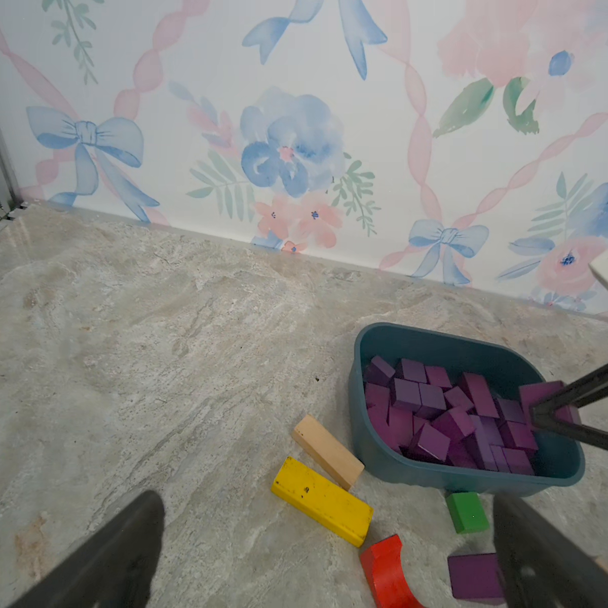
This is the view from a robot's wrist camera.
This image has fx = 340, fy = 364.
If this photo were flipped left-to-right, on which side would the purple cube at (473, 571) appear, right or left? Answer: left
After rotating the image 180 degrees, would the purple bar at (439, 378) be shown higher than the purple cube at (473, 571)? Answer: no
